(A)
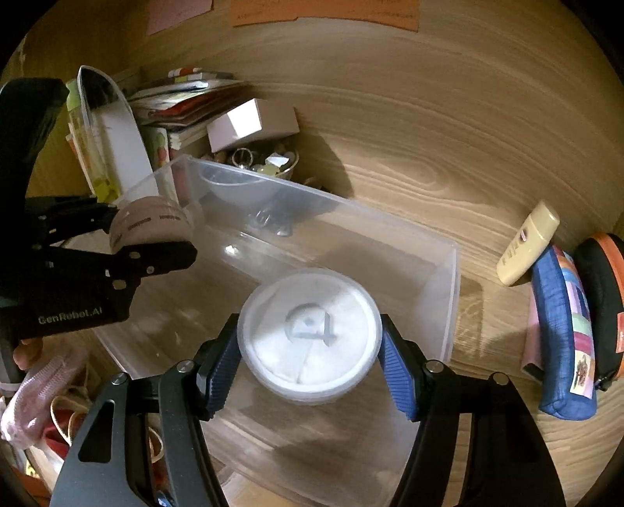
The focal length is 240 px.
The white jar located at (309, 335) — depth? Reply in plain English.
Measured from the camera, the white jar located at (309, 335) is 9.5 centimetres away.

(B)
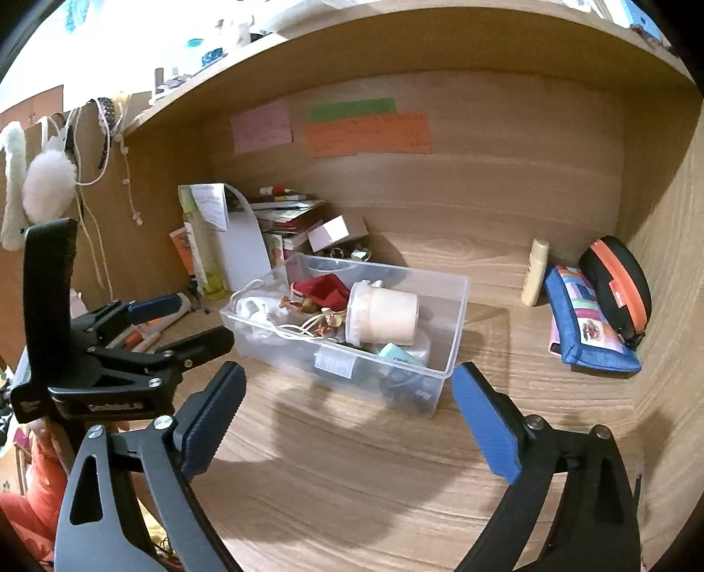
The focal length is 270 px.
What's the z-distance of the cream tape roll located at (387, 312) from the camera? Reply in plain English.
The cream tape roll located at (387, 312) is at a depth of 25.3 centimetres.

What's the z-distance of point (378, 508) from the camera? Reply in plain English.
Along the camera's viewing axis, point (378, 508) is 16.6 centimetres out.

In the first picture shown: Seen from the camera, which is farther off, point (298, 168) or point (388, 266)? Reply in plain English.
Checking point (298, 168) against point (388, 266), the farther from the camera turns out to be point (298, 168).

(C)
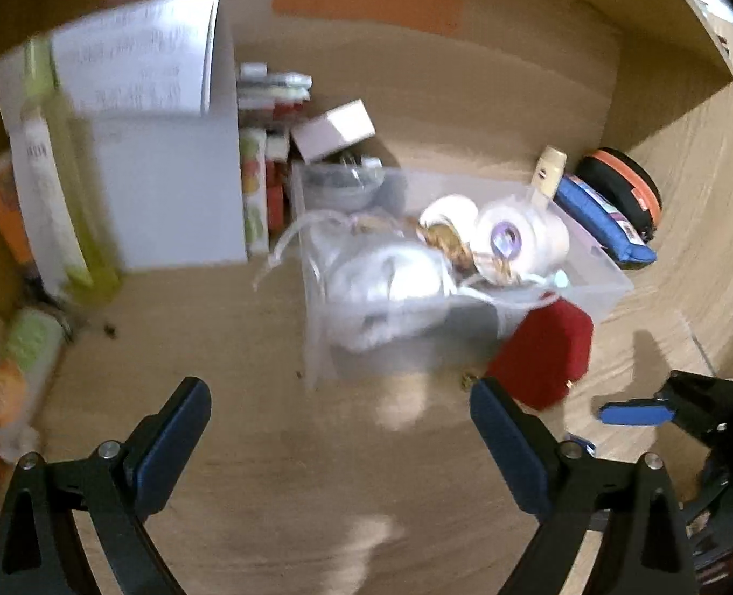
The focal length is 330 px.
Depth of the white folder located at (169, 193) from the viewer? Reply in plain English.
The white folder located at (169, 193) is at a depth of 21.3 centimetres.

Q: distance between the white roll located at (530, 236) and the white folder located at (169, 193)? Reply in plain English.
Measured in 3D, the distance from the white roll located at (530, 236) to the white folder located at (169, 193) is 26.6 centimetres.

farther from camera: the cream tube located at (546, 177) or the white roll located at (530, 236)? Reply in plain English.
Out of the cream tube located at (546, 177) and the white roll located at (530, 236), the one further from the camera is the cream tube.

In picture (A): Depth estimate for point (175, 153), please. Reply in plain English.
The estimated depth of point (175, 153) from the camera is 20.6 centimetres.

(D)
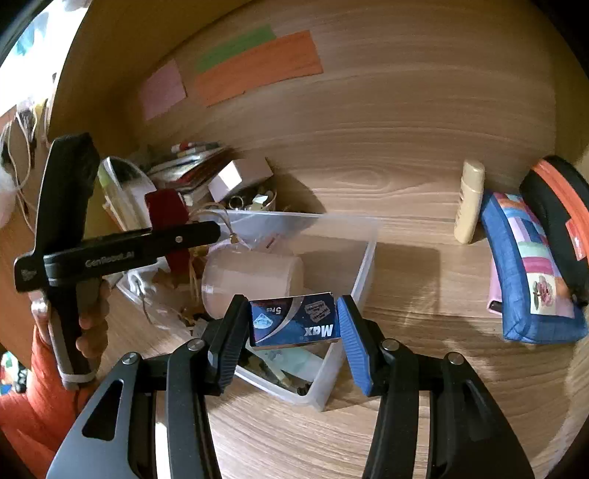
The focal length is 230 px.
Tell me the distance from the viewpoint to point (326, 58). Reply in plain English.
The depth of point (326, 58) is 21.0 centimetres.

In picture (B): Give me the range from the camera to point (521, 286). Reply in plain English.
In camera coordinates, point (521, 286) has a depth of 38.6 centimetres.

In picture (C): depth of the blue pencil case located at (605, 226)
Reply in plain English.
From the lens, the blue pencil case located at (605, 226) is about 33.9 centimetres away.

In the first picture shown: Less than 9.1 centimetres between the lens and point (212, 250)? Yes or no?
no

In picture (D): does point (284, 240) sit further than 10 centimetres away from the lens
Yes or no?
yes

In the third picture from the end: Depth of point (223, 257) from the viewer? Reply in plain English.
The camera is separated from point (223, 257) by 46.8 centimetres.

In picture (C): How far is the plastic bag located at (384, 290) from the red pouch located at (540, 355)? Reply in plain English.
Measured in 3D, the distance from the plastic bag located at (384, 290) to the red pouch located at (540, 355) is 10.4 centimetres.

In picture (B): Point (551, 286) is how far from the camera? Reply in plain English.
Seen from the camera, point (551, 286) lies at a depth of 30.1 centimetres.

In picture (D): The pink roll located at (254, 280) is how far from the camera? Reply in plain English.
The camera sees the pink roll located at (254, 280) at a depth of 15.4 centimetres.

